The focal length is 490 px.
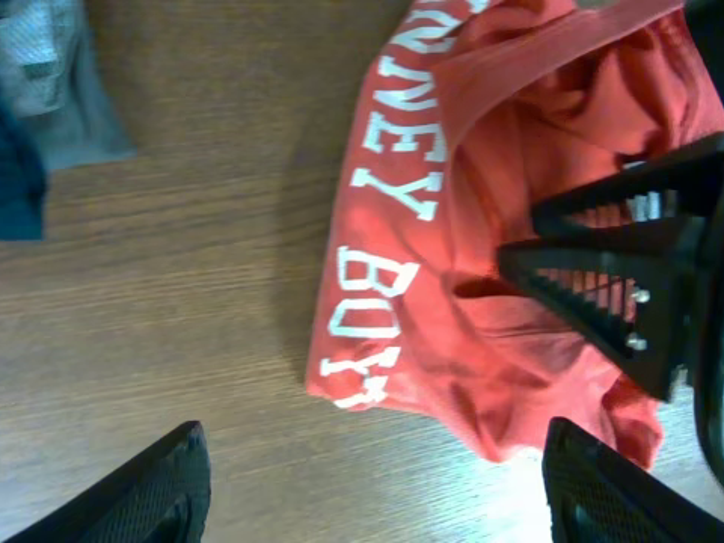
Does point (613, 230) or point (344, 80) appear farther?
point (344, 80)

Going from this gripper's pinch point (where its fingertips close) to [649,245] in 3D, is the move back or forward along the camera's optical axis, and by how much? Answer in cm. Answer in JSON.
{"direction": "forward", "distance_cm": 4.5}

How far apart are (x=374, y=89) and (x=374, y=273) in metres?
0.09

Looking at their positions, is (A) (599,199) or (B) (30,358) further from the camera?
(B) (30,358)

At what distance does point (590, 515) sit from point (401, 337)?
0.14 meters

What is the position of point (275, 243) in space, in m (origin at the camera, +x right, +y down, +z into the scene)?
(-0.043, -0.014, 0.244)

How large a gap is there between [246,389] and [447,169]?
0.14 metres

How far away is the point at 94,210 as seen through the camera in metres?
0.23

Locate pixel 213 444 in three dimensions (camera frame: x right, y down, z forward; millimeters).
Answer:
(-72, 84, 241)

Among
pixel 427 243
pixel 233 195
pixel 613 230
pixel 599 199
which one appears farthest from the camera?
pixel 233 195

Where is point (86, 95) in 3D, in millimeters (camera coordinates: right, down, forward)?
(-114, -73, 205)

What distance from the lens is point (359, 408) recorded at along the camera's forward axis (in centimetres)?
22.5

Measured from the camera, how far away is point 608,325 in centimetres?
17.4

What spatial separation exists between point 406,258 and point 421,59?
91 mm

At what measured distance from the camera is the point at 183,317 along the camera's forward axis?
0.773ft

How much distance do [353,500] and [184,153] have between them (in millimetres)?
195

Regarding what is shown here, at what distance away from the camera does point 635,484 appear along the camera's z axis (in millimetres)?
66

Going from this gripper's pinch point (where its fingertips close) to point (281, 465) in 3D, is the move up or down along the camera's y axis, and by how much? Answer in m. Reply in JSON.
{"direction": "down", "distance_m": 0.064}

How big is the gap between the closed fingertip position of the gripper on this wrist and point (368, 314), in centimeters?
11.7

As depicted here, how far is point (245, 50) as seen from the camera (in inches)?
9.32

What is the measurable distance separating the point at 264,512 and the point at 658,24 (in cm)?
29.7

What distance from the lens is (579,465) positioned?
78 millimetres

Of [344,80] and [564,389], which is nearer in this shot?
[564,389]

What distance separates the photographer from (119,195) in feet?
0.74

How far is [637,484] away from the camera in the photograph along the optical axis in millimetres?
66

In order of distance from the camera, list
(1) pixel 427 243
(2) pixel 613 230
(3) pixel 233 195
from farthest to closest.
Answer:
(3) pixel 233 195 → (1) pixel 427 243 → (2) pixel 613 230

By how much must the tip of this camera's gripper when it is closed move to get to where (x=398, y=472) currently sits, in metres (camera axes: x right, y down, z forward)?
(0.018, 0.075, 0.169)
